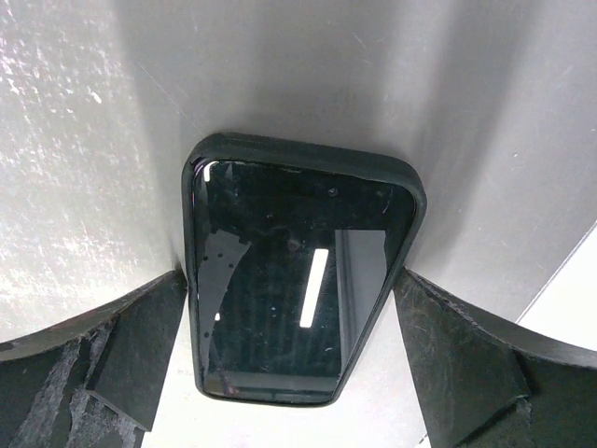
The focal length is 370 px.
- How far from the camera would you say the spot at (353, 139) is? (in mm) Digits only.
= 109
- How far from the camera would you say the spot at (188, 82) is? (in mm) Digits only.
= 98
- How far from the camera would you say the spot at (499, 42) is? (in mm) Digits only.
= 93
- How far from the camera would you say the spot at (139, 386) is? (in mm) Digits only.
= 106
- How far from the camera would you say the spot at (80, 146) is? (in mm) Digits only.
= 110
